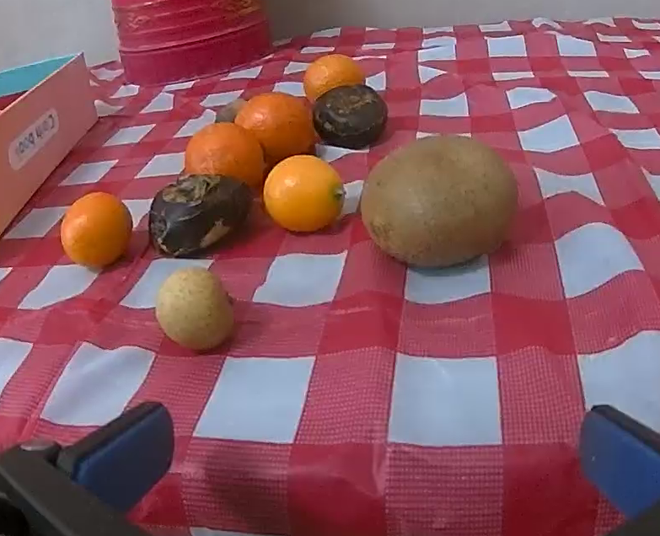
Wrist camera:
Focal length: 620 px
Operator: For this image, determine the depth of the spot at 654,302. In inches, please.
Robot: 6.9
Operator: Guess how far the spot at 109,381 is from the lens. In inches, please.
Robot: 7.7
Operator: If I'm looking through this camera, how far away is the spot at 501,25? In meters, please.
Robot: 0.571
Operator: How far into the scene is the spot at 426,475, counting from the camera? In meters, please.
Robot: 0.152
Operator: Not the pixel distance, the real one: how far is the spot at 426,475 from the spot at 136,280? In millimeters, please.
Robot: 151
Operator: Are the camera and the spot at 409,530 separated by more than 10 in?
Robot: no
